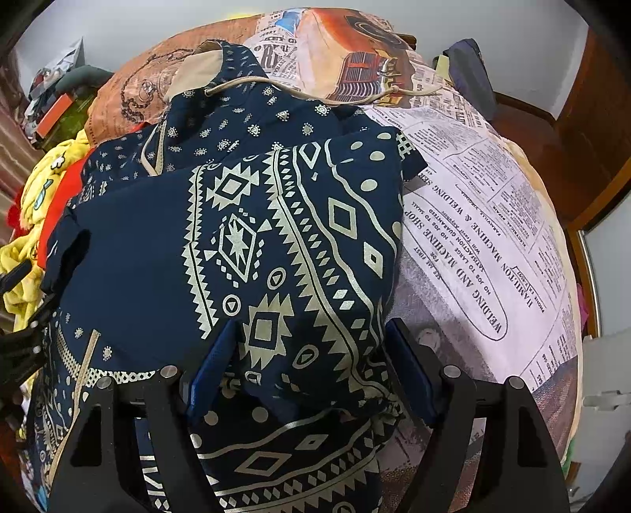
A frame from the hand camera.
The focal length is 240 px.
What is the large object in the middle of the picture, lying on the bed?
A patterned garment with a drawstring

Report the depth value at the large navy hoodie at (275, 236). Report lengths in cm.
13 centimeters

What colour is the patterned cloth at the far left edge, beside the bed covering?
Yellow

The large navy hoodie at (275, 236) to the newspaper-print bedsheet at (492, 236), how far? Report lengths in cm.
13 centimeters

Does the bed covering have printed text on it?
Yes, it does

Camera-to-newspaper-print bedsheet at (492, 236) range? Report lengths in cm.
12 centimeters

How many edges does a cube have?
Twelve

